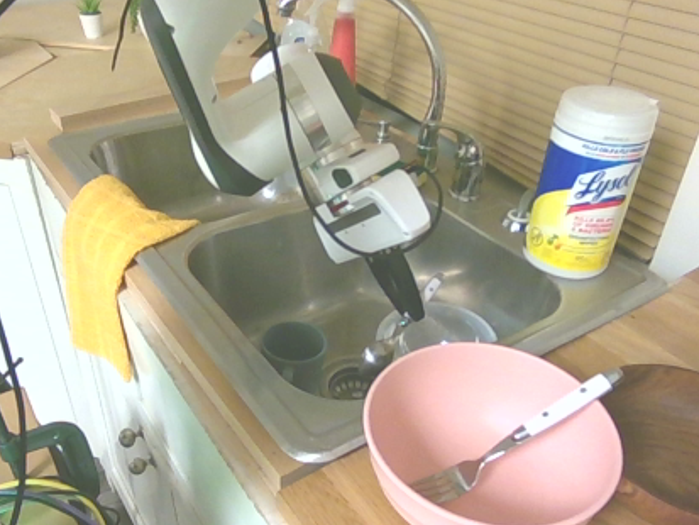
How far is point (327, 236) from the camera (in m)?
0.854
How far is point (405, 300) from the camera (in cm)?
79.4
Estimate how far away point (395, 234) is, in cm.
72.1
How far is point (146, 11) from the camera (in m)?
0.511
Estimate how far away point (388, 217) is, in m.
0.715
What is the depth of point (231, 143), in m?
0.644
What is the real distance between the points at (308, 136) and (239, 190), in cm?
9.0
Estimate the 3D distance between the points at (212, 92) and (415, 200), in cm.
25.0
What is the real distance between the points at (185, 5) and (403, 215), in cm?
31.7
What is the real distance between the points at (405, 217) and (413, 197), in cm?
2.6
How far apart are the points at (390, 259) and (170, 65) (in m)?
0.354
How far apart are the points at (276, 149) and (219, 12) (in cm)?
18.3
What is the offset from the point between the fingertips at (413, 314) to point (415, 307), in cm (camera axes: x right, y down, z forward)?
0.0, -0.8, -1.0
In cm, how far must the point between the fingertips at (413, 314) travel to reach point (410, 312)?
1.5
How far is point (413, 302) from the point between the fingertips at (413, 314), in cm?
1.9
